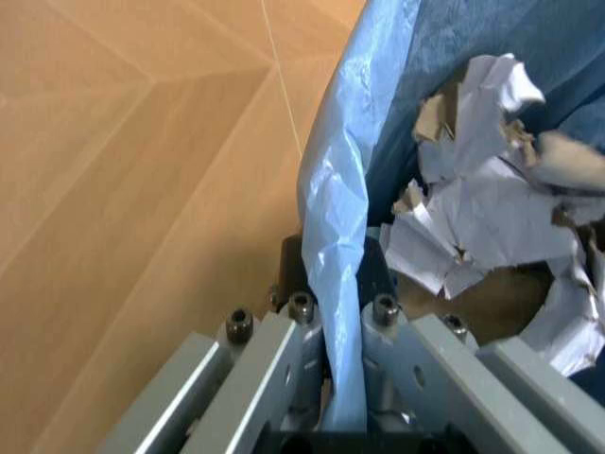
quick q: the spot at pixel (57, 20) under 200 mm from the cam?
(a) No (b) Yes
(a)
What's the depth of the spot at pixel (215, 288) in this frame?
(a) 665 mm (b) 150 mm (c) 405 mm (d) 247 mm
(c)
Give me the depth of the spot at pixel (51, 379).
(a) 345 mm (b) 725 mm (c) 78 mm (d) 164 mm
(a)
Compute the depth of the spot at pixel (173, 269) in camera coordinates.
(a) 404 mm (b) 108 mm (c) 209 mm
(a)
